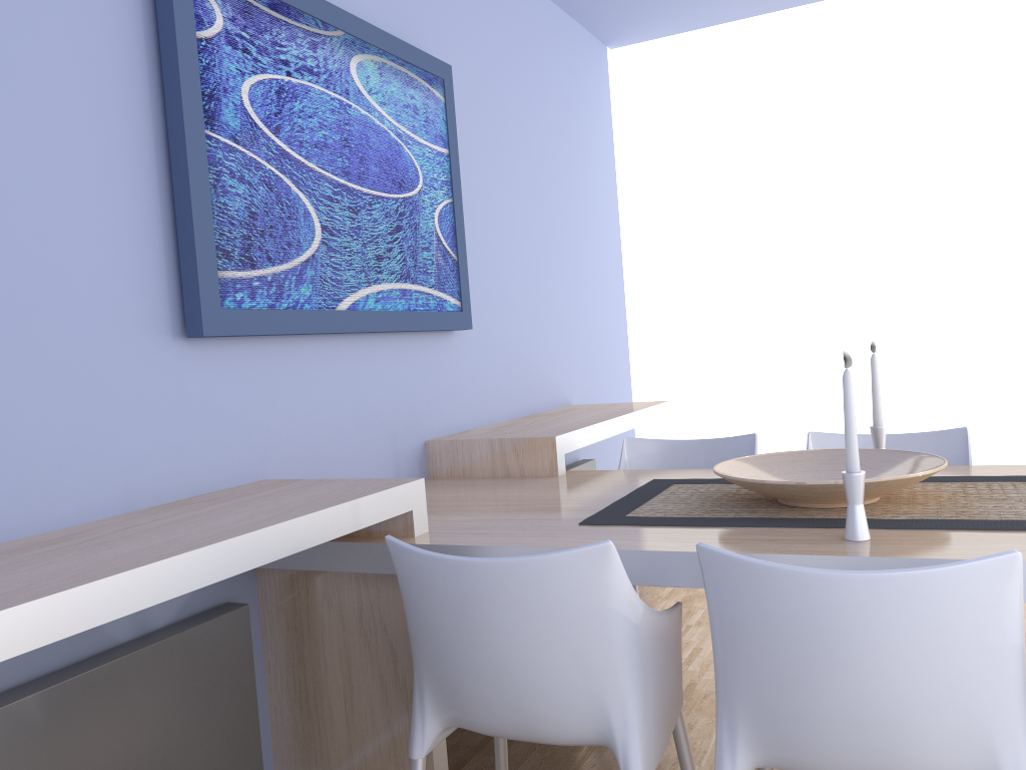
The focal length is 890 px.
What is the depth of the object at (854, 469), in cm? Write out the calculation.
Endpoints: (846, 352), (855, 542)
Physical size ≈ 34.6 cm
Apparent size = √((855 - 846)² + (542 - 352)²) = 190 px
Distance = focal length × physical size / apparent size = 890 × 34.6 / 190 = 162.1 cm
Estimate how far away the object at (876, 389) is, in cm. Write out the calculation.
Endpoints: (874, 343), (876, 449)
Physical size ≈ 27.3 cm
Apparent size = √((876 - 874)² + (449 - 343)²) = 106 px
Distance = focal length × physical size / apparent size = 890 × 27.3 / 106 = 229.2 cm
